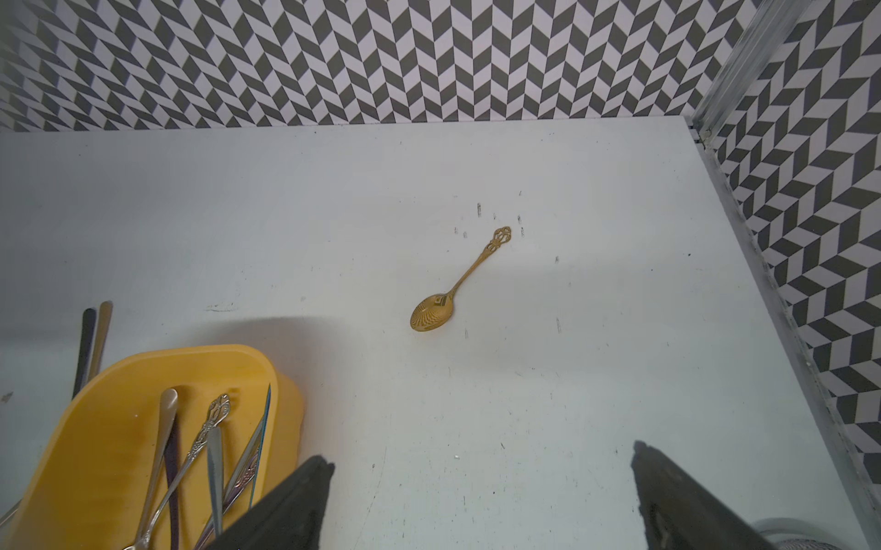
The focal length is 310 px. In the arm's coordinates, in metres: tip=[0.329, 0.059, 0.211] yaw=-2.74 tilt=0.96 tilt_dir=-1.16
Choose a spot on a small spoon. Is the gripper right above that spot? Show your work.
Small spoon: at (432, 313)
Spot straight below the gripper: (465, 465)
Offset right in the picture ≈ -0.035 m
Offset up in the picture ≈ 0.133 m
Picture right, in the arm's axes = (cos(yaw), sin(yaw)) = (cos(-2.74), sin(-2.74)) = (-0.920, -0.391)
Picture up, in the arm's axes = (-sin(yaw), cos(yaw)) = (0.391, -0.920)
Move = offset right × picture right + offset up × picture up = -0.035 × (-0.920, -0.391) + 0.133 × (0.391, -0.920) = (0.084, -0.109) m
Target = tip + move = (0.329, 0.059) + (0.084, -0.109) = (0.413, -0.050) m
Distance to move = √(0.084² + (-0.109)²) = 0.138 m
Lined up (within 0.02 m)? 0.138 ≥ 0.02, so no
